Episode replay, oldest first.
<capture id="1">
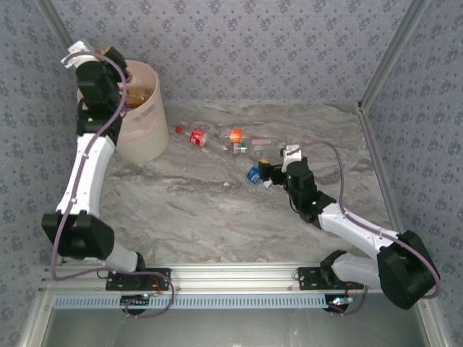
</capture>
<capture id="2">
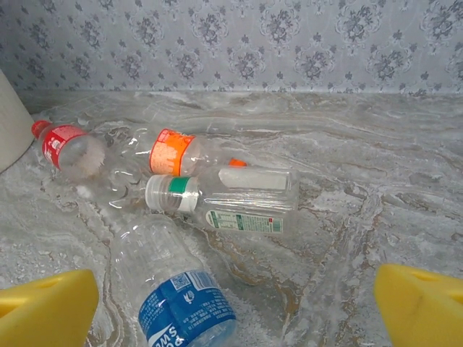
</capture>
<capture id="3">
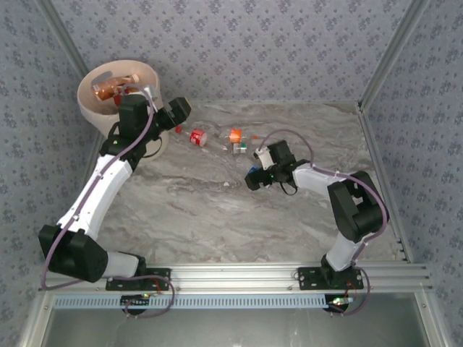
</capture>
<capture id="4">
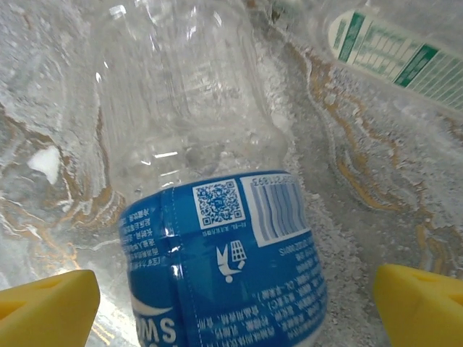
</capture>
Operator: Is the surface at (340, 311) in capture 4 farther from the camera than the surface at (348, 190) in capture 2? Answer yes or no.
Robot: No
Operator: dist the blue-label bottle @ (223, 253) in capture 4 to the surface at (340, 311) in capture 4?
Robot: 0.082 metres
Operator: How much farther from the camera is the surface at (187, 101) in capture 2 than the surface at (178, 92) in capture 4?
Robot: 0.356 metres
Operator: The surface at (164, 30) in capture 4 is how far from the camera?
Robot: 0.158 metres
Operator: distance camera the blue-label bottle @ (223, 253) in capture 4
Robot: 0.068 metres
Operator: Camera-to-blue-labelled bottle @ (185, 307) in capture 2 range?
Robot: 0.191 metres
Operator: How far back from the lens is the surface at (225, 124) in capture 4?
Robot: 0.143 metres
